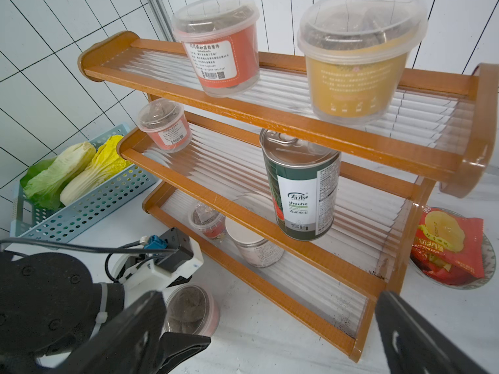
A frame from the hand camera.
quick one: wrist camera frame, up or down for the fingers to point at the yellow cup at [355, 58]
up
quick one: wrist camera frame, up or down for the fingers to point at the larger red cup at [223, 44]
up
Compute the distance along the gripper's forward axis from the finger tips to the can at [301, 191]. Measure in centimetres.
11.1
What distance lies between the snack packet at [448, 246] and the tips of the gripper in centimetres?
35.2
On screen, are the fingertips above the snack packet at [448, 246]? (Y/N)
N
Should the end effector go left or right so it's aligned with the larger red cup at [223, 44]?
left
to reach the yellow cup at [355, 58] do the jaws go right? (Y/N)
Y
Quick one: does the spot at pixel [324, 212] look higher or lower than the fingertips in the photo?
higher
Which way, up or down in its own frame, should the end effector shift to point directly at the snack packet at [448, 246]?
down
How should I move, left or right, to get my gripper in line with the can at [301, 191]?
right
